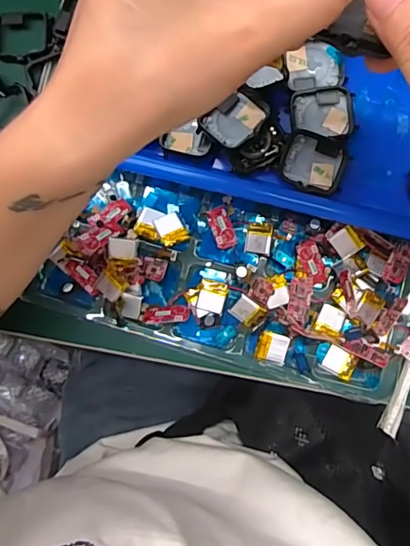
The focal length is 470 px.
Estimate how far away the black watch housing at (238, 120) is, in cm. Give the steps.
Edge pixels: (213, 140), (262, 102)
Physical size ~ 4.1 cm
Apparent size = sqrt((262 - 213)**2 + (140 - 102)**2) = 62 px
Distance = focal length * physical size / apparent size = 470 * 4.1 / 62 = 31.1 cm
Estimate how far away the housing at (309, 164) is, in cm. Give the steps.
Edge pixels: (282, 154), (344, 171)
Physical size ~ 4.3 cm
Apparent size = sqrt((344 - 282)**2 + (171 - 154)**2) = 64 px
Distance = focal length * physical size / apparent size = 470 * 4.3 / 64 = 31.6 cm
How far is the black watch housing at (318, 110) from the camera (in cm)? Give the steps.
Edge pixels: (290, 112), (353, 112)
Physical size ~ 4.3 cm
Apparent size = 353 - 290 = 63 px
Distance = focal length * physical size / apparent size = 470 * 4.3 / 63 = 32.1 cm
